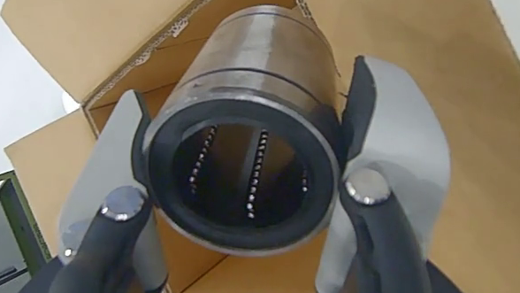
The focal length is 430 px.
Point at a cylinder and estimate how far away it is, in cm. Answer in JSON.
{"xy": [245, 157], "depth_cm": 11.7}
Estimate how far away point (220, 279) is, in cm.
44.1
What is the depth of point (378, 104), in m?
0.095
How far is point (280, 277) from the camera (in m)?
0.383
